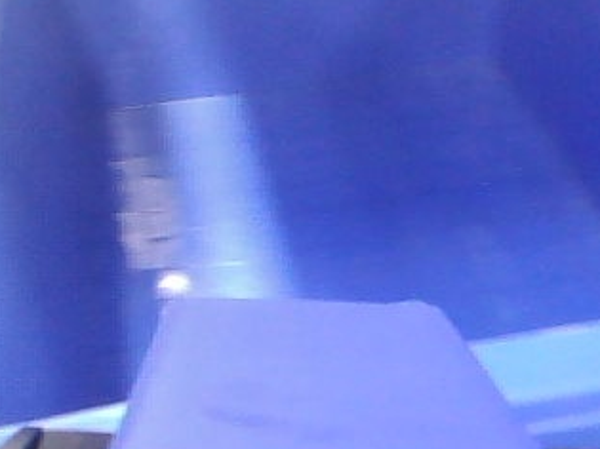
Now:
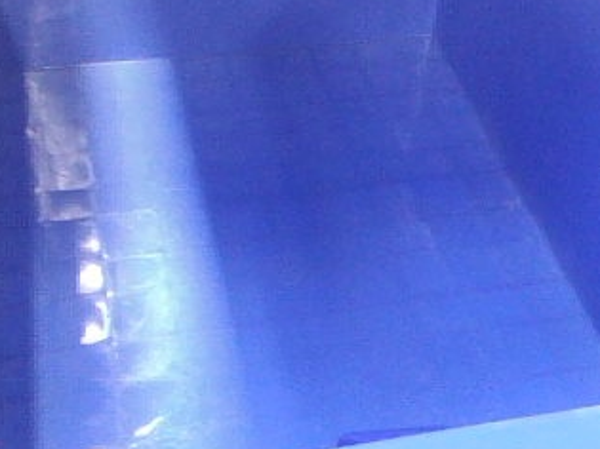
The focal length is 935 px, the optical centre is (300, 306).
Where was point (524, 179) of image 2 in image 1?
[586, 180]
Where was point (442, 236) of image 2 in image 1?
[508, 236]
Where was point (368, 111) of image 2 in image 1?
[431, 129]
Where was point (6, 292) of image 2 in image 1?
[97, 297]
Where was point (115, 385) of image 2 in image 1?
hidden
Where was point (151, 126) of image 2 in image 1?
[226, 152]
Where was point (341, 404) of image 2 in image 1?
hidden
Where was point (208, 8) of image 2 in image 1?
[276, 43]
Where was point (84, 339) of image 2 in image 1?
hidden
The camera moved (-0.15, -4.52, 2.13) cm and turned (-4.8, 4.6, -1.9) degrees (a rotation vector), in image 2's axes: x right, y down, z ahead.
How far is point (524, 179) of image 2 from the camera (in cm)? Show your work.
Same point in image 1: (586, 180)
Lens distortion: small
Without the rotation = (586, 180) rotated by (4.8, -4.6, 1.9) degrees = (514, 111)
Disparity in y = 111 - 179 = -68 px
Pixels from centre = 111 - 306 = -195 px
Depth = (focal length · move down - pixels from centre · move ahead) / disparity = (935 · (-4.52) - (-195) · 2.13) / (-68) = (-4226.2 - (-415.35)) / (-68) = -3810.85 / (-68) = 56.0 cm
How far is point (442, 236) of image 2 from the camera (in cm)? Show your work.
Same point in image 1: (508, 236)
Lens distortion: small
Without the rotation = (508, 236) rotated by (4.8, -4.6, 1.9) degrees = (435, 164)
Disparity in y = 164 - 236 = -72 px
Pixels from centre = 164 - 306 = -142 px
Depth = (focal length · move down - pixels from centre · move ahead) / disparity = (935 · (-4.52) - (-142) · 2.13) / (-72) = (-4226.2 - (-302.46)) / (-72) = -3923.74 / (-72) = 54.5 cm
